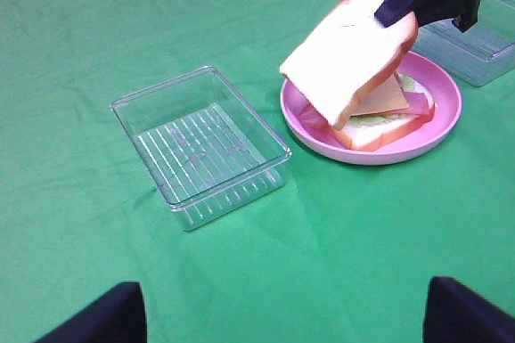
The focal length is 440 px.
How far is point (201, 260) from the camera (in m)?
0.42
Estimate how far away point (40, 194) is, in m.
0.49
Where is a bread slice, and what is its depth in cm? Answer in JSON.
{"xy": [349, 53], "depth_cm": 43.1}
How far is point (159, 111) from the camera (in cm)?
54.7
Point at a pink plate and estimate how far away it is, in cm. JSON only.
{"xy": [430, 75], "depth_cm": 55.7}
